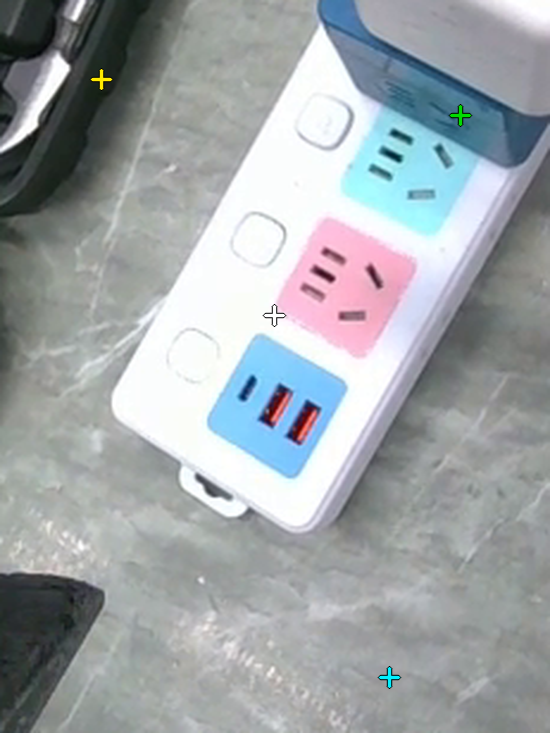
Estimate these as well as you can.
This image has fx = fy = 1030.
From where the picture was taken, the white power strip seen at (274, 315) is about 31.9 cm away.
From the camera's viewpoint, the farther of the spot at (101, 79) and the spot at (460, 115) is the spot at (101, 79).
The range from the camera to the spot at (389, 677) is 33.2 cm.
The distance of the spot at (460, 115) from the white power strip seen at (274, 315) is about 8.5 cm.
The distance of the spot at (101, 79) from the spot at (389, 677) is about 22.2 cm.
